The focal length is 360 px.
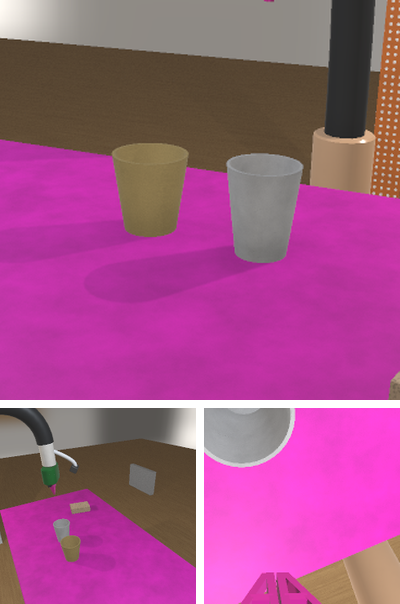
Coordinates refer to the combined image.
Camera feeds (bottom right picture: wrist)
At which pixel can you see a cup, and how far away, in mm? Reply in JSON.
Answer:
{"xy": [241, 414], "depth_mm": 322}

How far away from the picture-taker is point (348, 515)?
0.40m

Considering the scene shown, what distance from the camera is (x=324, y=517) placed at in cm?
39.6

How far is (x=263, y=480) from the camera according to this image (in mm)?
364

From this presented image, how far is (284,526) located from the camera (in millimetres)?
396
